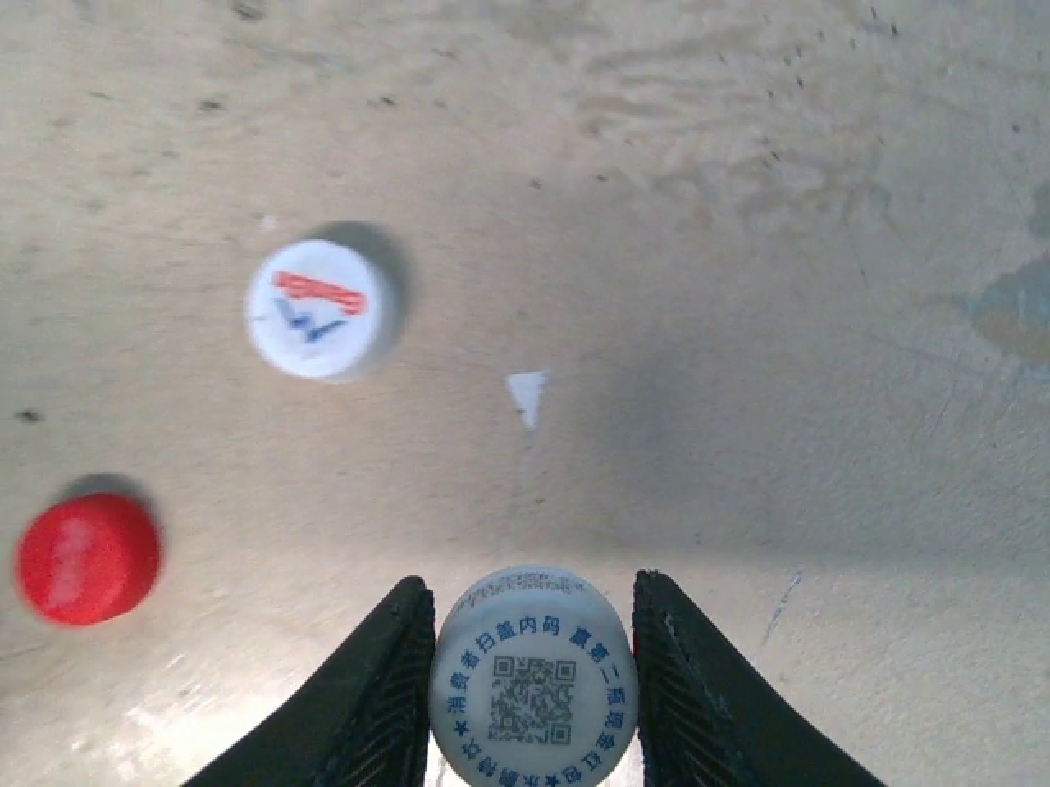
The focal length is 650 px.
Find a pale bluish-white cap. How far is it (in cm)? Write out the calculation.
Location: (532, 679)
Edge pixels: (430, 676), (635, 676)
Size in pixels = 635 - 430 = 205 px
True size ≈ 2.8 cm
Depth = focal length × true size / size in pixels = 650 × 2.8 / 205 = 8.9 cm
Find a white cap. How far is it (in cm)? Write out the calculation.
Location: (320, 310)
Edge pixels: (252, 277), (381, 342)
Size in pixels = √((381 - 252)² + (342 - 277)²) = 144 px
True size ≈ 3.3 cm
Depth = focal length × true size / size in pixels = 650 × 3.3 / 144 = 14.9 cm
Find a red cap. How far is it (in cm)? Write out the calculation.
Location: (89, 558)
Edge pixels: (72, 498), (105, 620)
Size in pixels = √((105 - 72)² + (620 - 498)²) = 126 px
True size ≈ 2.9 cm
Depth = focal length × true size / size in pixels = 650 × 2.9 / 126 = 15.0 cm
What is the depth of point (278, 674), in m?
0.153
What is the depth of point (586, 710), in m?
0.087
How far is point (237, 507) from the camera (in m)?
0.155
